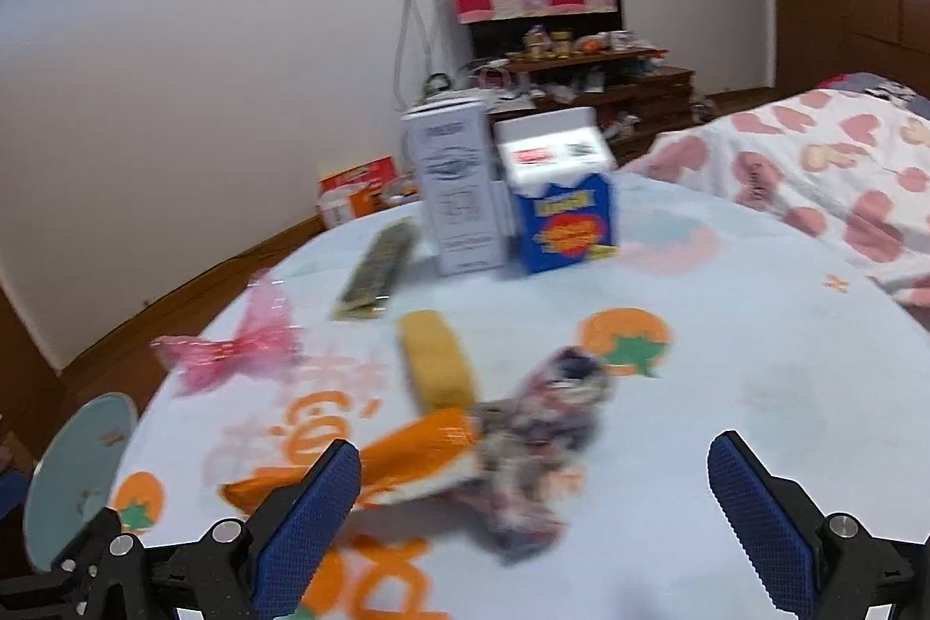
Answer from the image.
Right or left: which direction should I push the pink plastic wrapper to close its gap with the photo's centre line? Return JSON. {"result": "right"}
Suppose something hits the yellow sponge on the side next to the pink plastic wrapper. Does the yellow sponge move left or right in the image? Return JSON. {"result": "right"}
